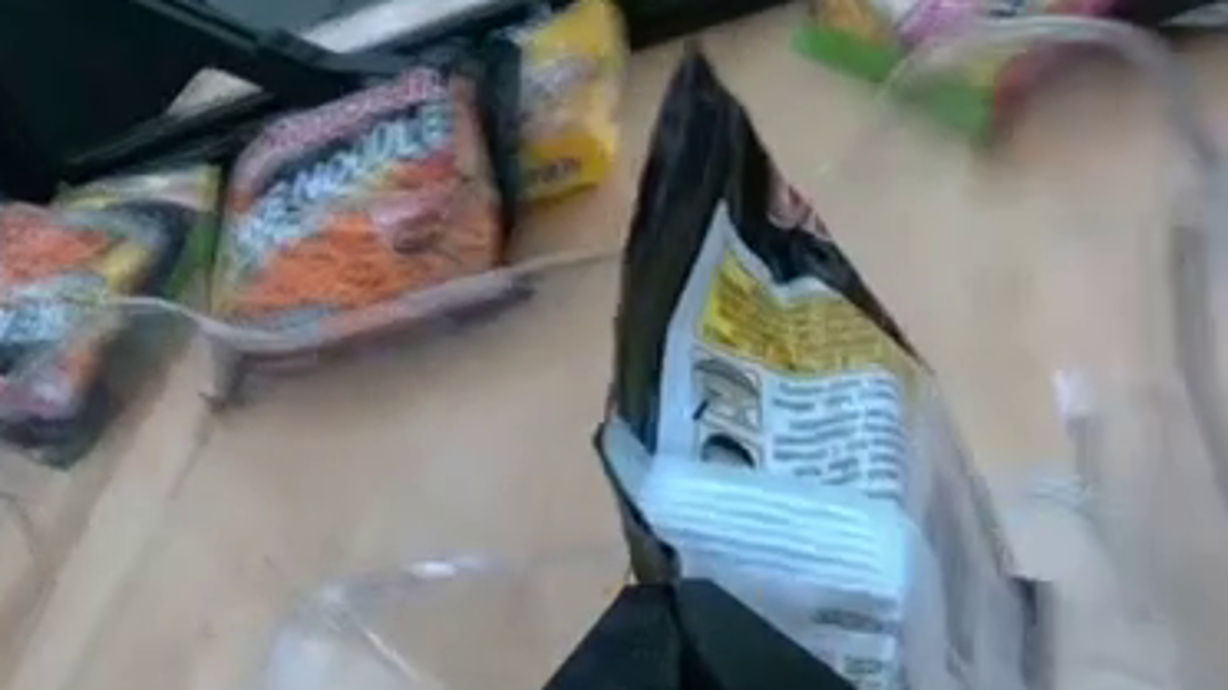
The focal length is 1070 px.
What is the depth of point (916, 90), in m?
0.359
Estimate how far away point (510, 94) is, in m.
0.411
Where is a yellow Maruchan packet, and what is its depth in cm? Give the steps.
Location: (569, 44)
Edge pixels: (522, 102), (618, 98)
Span in pixels = sqrt((618 - 522)^2 + (102 - 98)^2) = 96 px
Physical span: about 3.8 cm
Depth = focal length * physical span / span in pixels = 1070 * 3.8 / 96 = 42.4 cm
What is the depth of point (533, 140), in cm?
40.7
